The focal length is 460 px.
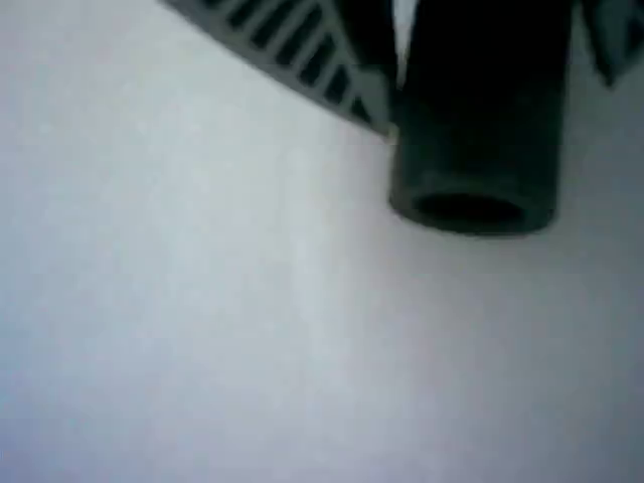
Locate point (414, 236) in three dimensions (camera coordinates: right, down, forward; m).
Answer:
(0.032, 0.001, 0.150)

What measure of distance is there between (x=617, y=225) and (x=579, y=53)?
5.2cm

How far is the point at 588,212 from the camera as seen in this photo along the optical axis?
140 mm

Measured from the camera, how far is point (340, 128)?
145 mm

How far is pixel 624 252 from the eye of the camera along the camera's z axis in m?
0.141

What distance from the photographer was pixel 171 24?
14.5 centimetres

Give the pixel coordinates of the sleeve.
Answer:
[473,132]

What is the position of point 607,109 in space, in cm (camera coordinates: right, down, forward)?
(8.4, -3.6, 13.3)

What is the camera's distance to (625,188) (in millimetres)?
137

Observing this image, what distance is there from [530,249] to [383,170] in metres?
0.053

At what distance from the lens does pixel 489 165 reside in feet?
0.294

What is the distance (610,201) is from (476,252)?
0.041 meters

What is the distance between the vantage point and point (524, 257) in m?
0.146

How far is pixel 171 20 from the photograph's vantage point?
5.71 inches

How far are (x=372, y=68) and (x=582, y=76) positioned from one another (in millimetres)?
84
